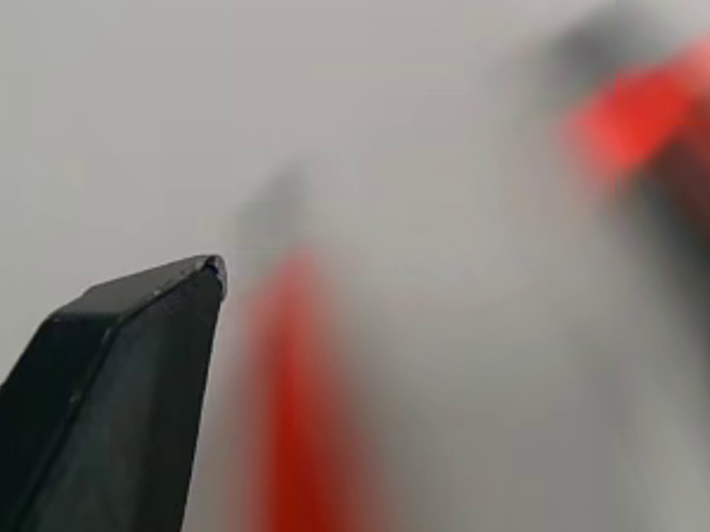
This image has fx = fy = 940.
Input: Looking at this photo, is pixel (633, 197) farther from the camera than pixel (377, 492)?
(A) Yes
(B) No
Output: (A)
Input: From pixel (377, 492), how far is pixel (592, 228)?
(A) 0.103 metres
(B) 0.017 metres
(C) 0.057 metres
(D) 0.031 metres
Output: (C)
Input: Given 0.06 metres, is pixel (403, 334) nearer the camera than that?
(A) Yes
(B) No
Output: (B)
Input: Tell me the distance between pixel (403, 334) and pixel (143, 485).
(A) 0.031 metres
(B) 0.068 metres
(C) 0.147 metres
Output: (B)
